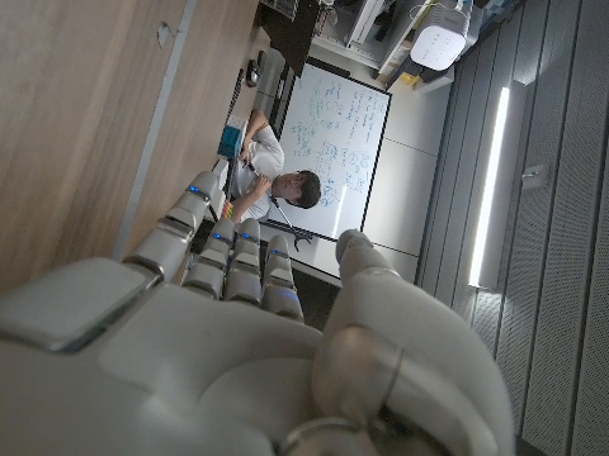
Does the spot at 528,399 appear deeper in the image than the spot at 556,33? Return a boolean.
=> False
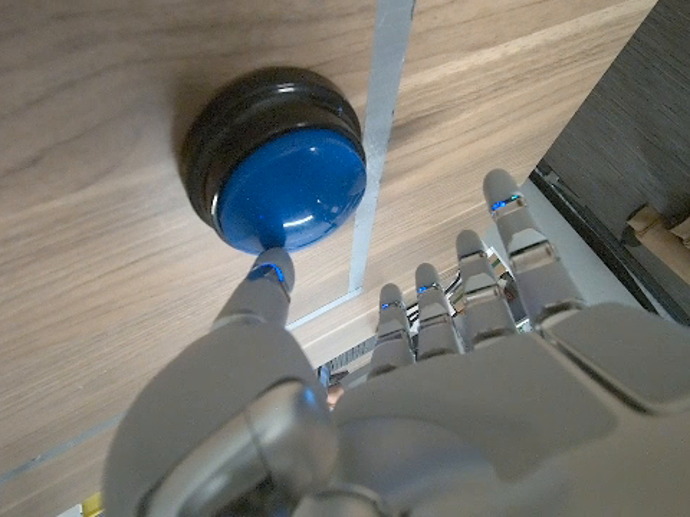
Does the spot at 299,207 appear deeper in the image than the spot at 582,210? Return a boolean.
=> False
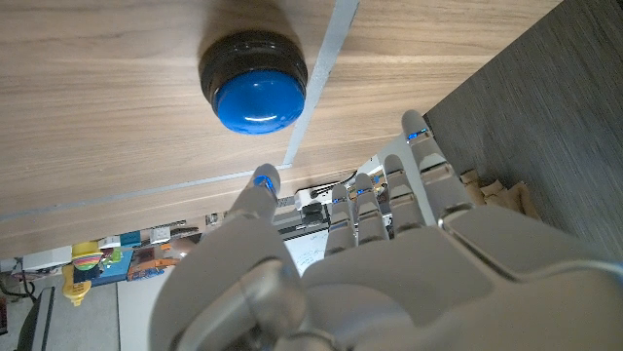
Does the spot at 497,28 appear deeper in the image than the spot at 290,166? Return a boolean.
=> False
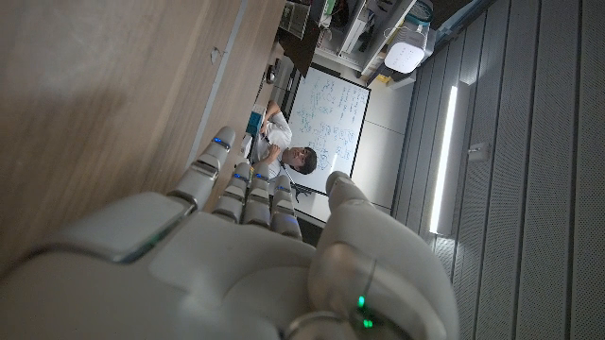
Does the spot at 67,219 appear deeper in the image than the spot at 522,178? Return a boolean.
=> False
